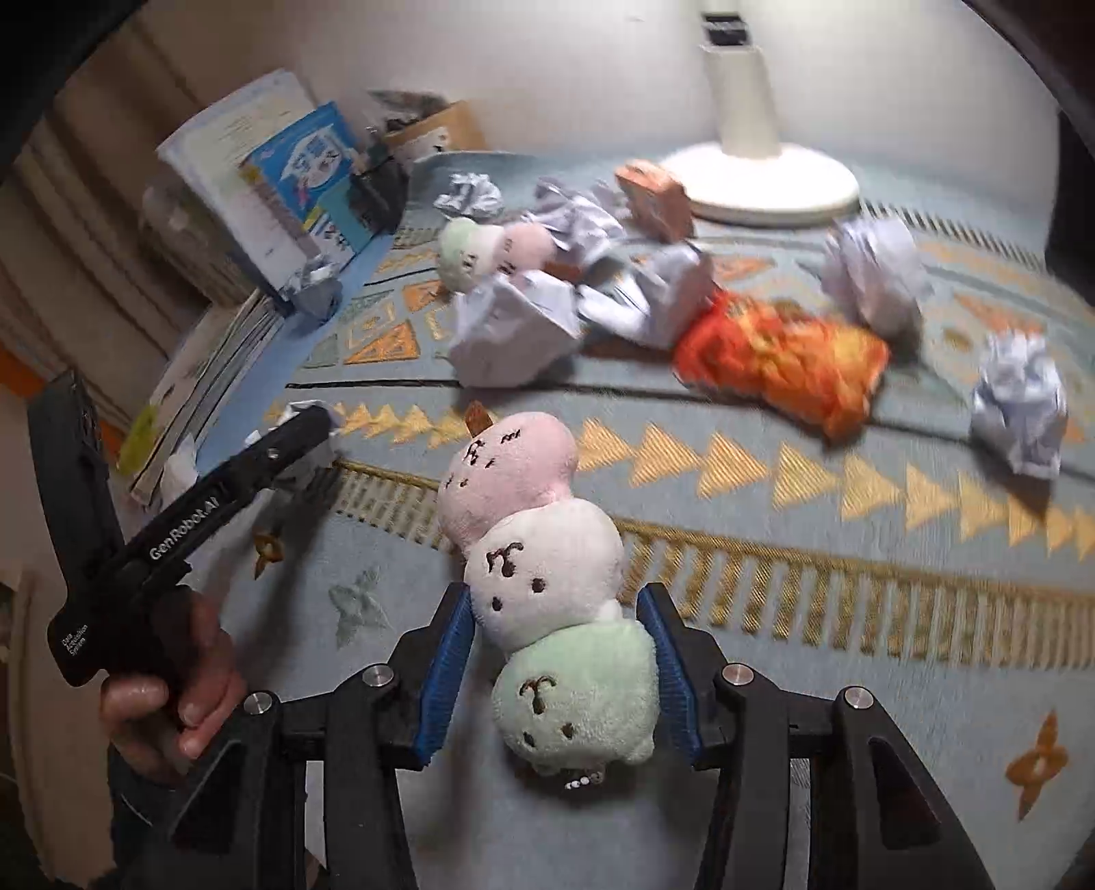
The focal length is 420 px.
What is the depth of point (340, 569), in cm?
18.4
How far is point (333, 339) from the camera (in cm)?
31.7
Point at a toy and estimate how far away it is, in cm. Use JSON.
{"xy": [575, 700], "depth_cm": 8.8}
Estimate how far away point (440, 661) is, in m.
0.083
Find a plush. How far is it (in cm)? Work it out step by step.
Location: (545, 569)
Endpoints: (471, 595), (623, 548)
Apparent span = sqrt((623 - 471)**2 + (595 - 548)**2) = 159 px
True span ~ 4.3 cm
Distance from the camera = focal length * true span / apparent span = 420 * 4.3 / 159 = 11.4 cm
